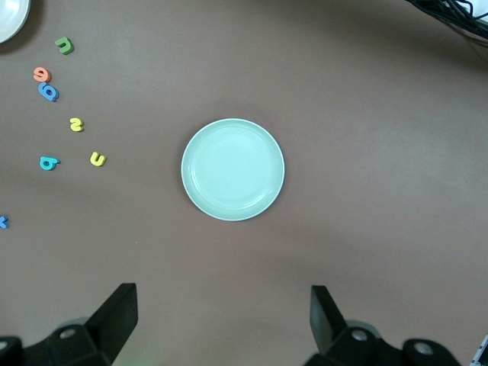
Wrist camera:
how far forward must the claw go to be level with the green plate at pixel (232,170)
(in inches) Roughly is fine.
17 inches
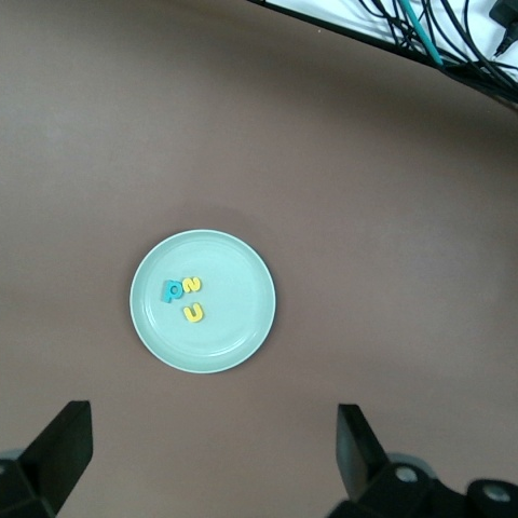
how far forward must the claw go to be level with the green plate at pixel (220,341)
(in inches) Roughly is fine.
17 inches
